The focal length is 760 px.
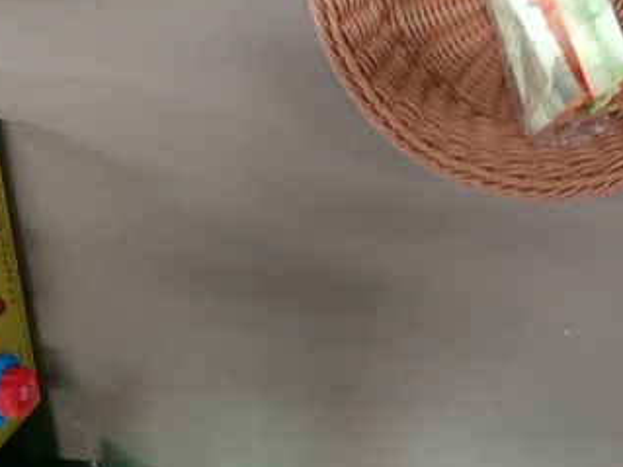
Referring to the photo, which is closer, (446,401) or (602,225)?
(602,225)

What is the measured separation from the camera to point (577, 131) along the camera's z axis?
48.9 centimetres

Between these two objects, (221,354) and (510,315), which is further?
(221,354)

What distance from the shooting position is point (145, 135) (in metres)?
0.582

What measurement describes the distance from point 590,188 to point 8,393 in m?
0.461

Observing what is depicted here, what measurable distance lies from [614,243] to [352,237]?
0.195m

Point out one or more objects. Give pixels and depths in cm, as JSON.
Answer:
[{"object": "sandwich", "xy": [547, 14], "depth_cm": 39.4}, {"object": "basket", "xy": [428, 108], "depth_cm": 49.6}]

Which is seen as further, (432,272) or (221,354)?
(221,354)

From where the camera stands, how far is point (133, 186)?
1.975ft

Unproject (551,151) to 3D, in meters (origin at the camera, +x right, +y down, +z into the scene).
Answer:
(0.159, -0.054, 0.485)

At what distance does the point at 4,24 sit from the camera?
571 mm

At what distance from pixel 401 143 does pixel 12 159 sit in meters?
0.314

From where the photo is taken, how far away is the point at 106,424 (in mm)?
712

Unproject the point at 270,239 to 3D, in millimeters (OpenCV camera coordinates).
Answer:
(-30, 5, 595)

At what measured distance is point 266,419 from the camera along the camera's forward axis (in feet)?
2.197

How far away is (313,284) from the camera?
0.603 m

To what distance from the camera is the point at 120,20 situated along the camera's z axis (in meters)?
0.551

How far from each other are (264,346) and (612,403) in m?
0.289
